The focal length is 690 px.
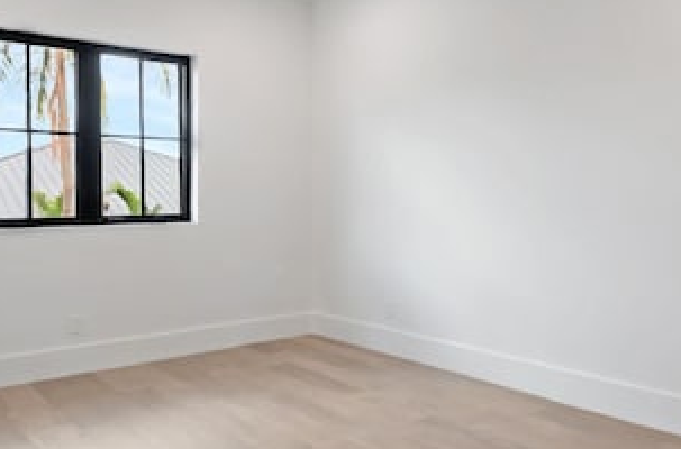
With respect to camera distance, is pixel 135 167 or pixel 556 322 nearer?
pixel 556 322

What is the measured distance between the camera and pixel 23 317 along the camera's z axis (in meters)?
4.25

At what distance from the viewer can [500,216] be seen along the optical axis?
4.01m

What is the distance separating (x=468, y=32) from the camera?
4.18 metres

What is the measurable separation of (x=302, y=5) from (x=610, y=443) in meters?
3.91

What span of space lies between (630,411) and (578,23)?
2014mm

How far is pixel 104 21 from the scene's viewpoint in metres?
4.49

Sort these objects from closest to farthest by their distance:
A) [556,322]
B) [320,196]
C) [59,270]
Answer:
1. [556,322]
2. [59,270]
3. [320,196]

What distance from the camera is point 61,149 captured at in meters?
4.51

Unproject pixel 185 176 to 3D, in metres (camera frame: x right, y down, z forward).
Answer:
(-1.11, -0.36, 5.03)

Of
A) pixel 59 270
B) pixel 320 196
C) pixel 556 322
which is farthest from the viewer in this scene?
pixel 320 196

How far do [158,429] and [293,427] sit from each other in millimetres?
644

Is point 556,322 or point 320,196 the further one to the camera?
point 320,196

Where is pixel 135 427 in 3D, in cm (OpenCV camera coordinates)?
(-98, 98, 344)

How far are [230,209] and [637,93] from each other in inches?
116

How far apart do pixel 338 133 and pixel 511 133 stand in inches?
65.7

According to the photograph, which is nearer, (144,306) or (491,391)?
(491,391)

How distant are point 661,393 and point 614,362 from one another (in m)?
0.27

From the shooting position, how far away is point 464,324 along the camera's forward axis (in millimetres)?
4264

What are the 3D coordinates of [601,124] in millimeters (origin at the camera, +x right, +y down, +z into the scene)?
(1352, -519, 3443)

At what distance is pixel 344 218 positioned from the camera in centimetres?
522

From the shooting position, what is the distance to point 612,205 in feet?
11.2

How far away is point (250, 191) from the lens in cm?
519
